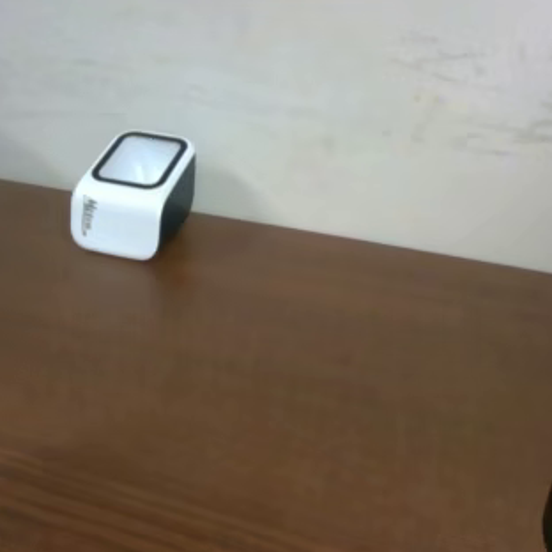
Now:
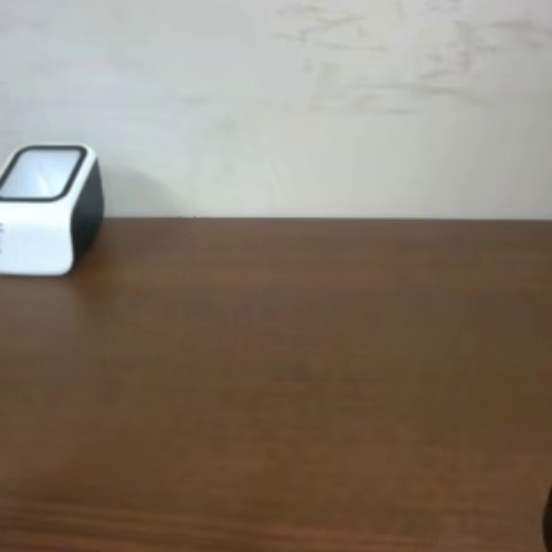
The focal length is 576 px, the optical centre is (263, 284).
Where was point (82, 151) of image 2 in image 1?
[182, 144]
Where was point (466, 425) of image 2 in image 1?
[531, 486]
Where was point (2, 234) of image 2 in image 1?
[95, 212]
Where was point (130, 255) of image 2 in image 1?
[210, 252]
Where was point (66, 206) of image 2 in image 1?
[160, 195]
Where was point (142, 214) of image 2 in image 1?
[227, 215]
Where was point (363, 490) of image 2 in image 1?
[419, 532]
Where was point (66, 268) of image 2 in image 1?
[149, 254]
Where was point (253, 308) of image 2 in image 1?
[326, 326]
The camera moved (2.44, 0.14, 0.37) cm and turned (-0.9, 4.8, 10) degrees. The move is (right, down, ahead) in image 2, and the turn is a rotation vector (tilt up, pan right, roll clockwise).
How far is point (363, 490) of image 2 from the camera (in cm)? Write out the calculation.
In image 1: (419, 532)
Lens distortion: small
Corrected for the turn = (419, 532) rotated by (0.9, -4.8, -10) degrees = (406, 490)
Disparity in x = 406 - 363 = 43 px
Pixels from centre = 406 - 263 = 143 px
Depth = (focal length * move right - pixels from centre * move ahead) / disparity = (576 * 2.44 - 143 * 0.37) / 43 = (1405.44 - 52.91) / 43 = 1352.53 / 43 = 31.5 cm
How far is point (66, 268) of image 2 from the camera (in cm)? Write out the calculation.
In image 1: (149, 254)
Lens distortion: small
Corrected for the turn = (149, 254) rotated by (0.9, -4.8, -10) degrees = (94, 269)
Disparity in x = 94 - 66 = 28 px
Pixels from centre = 94 - 263 = -169 px
Depth = (focal length * move right - pixels from centre * move ahead) / disparity = (576 * 2.44 - (-169) * 0.37) / 28 = (1405.44 - (-62.53)) / 28 = 1467.97 / 28 = 52.4 cm
